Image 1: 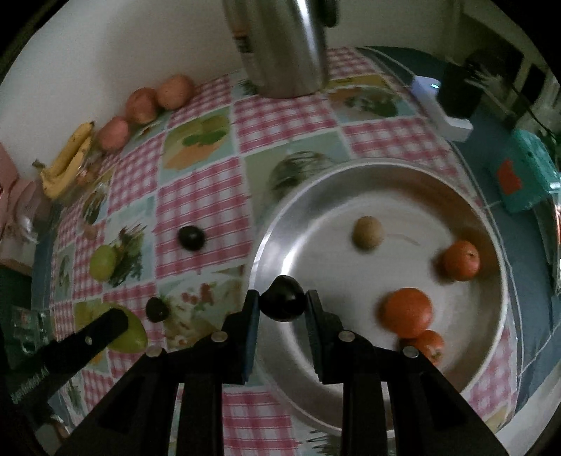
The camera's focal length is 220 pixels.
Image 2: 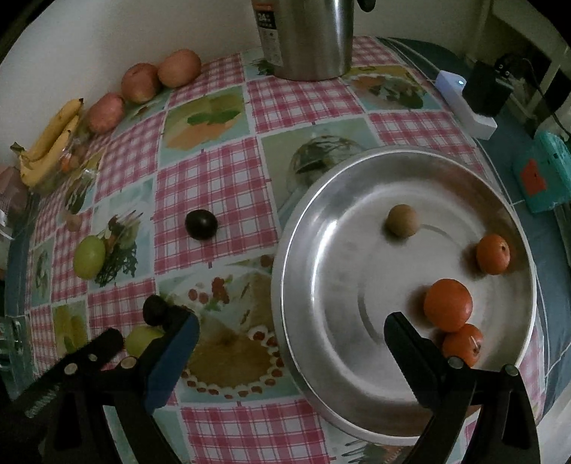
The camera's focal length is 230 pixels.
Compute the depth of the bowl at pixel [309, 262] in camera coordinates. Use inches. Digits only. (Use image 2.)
6.6

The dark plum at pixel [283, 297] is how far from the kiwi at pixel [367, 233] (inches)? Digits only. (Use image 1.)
3.6

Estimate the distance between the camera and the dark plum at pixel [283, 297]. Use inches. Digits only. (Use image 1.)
4.4

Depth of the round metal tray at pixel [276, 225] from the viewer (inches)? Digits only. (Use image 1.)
6.6

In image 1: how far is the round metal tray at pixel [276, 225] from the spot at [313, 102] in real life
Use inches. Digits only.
7.6

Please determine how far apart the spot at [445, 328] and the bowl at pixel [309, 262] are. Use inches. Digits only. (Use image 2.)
4.5

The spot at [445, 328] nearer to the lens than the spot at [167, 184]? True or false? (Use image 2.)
true

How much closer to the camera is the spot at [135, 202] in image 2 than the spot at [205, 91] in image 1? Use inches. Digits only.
3.3

